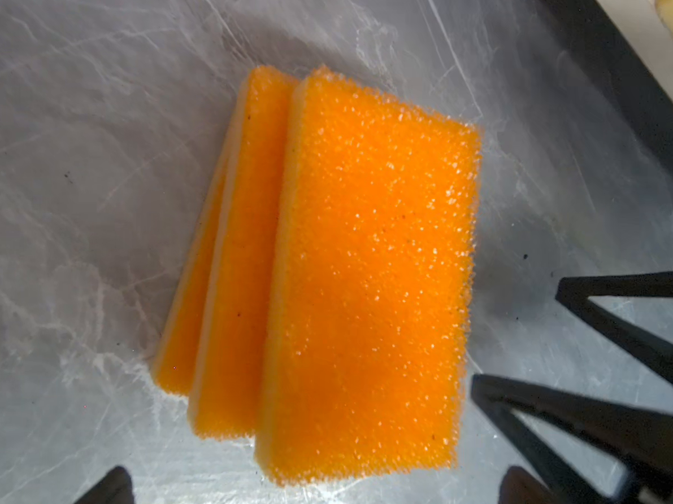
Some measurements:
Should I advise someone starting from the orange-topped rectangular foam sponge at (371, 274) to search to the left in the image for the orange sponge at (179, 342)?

yes

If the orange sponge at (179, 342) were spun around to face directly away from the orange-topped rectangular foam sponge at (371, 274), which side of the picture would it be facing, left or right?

left

